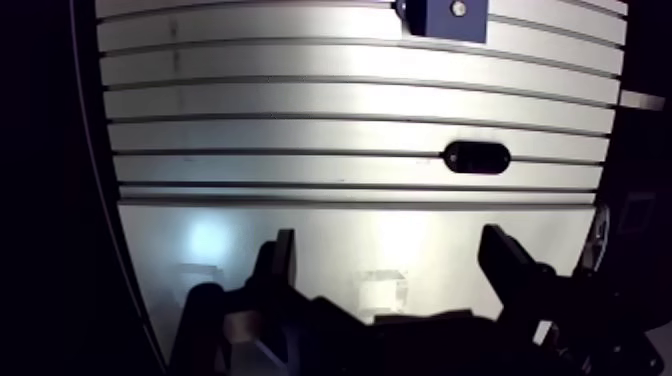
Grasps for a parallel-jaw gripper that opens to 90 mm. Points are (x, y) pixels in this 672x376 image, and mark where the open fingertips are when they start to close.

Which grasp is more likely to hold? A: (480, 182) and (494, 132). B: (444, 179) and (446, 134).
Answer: A

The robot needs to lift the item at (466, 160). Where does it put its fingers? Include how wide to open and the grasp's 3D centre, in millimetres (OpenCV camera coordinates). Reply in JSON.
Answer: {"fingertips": [[475, 183], [486, 131]], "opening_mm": 80, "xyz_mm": [228, -49, 515]}

